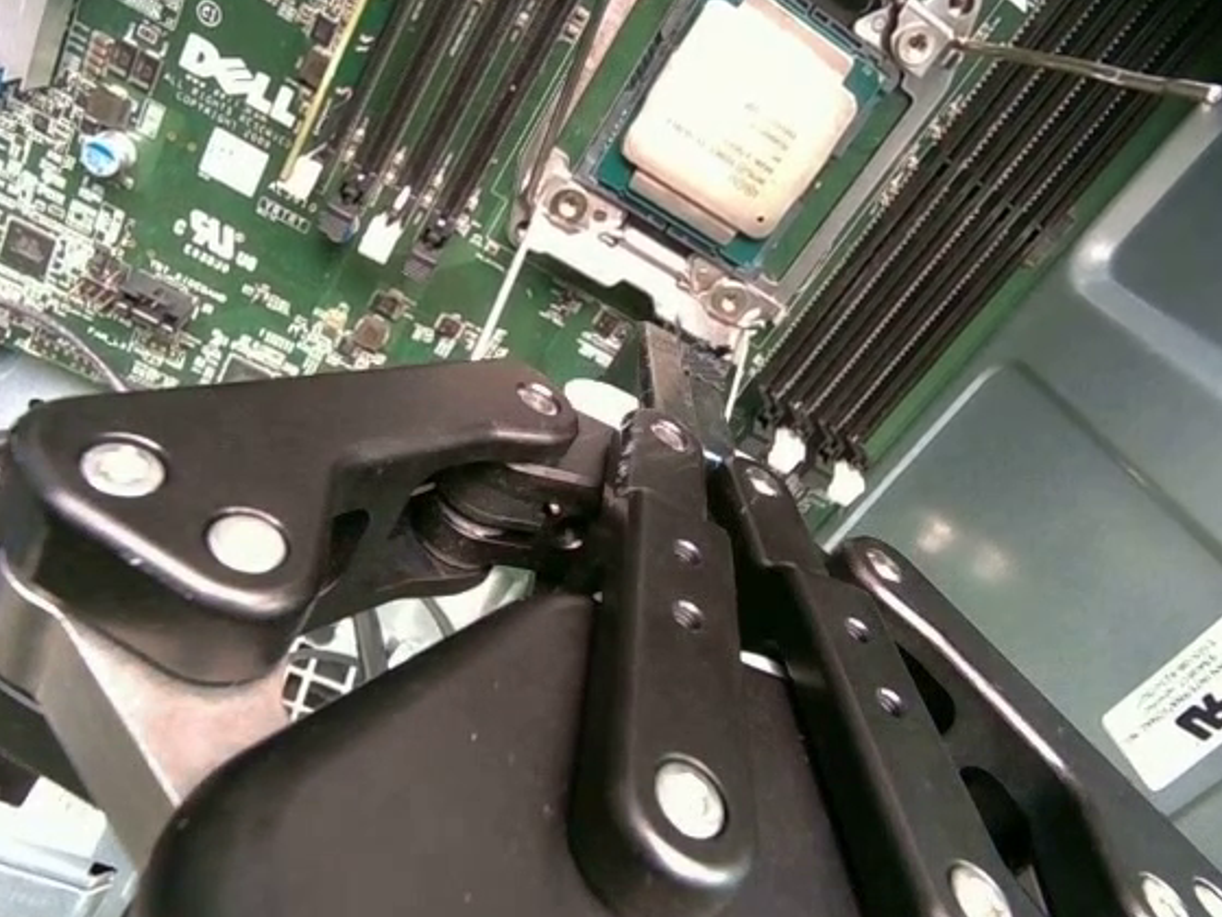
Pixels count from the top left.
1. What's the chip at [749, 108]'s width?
about 0.042 metres
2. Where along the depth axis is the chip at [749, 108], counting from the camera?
about 0.190 metres
